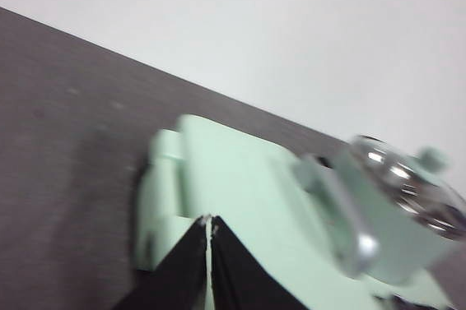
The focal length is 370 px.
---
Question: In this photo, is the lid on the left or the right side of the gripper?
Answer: right

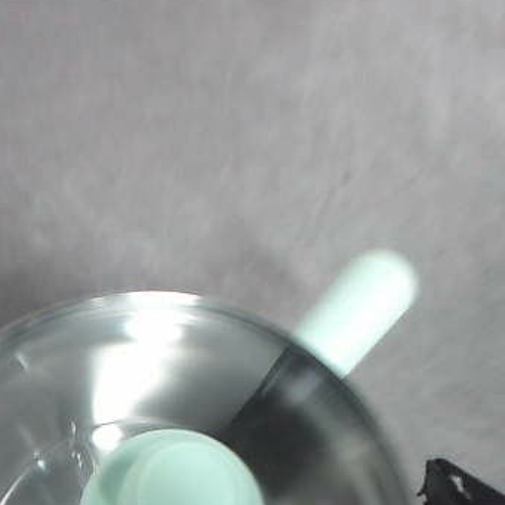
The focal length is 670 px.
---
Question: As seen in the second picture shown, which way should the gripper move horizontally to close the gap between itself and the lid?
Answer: left

